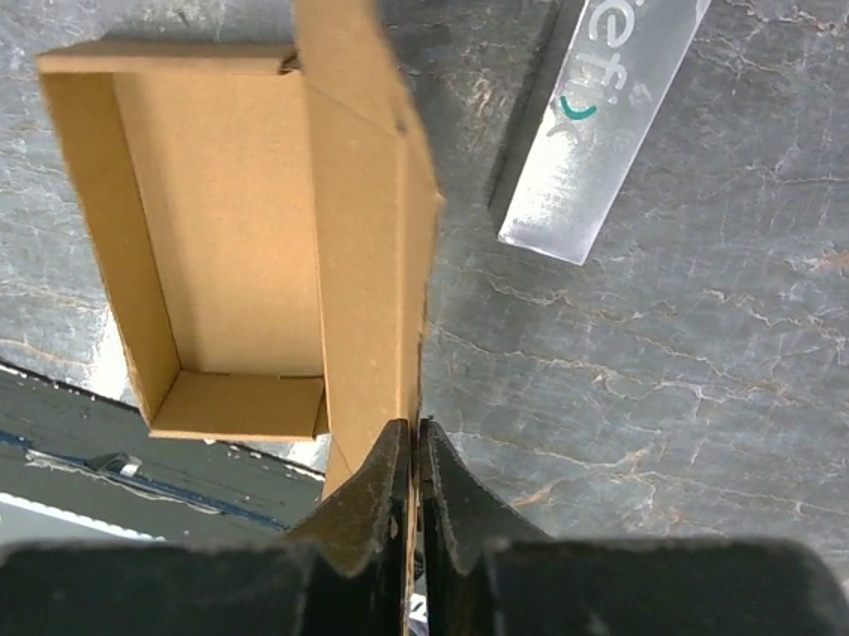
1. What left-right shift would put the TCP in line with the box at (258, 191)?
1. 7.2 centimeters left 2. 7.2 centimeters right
1
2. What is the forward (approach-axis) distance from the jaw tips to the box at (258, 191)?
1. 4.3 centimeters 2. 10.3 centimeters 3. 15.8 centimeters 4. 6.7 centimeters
3
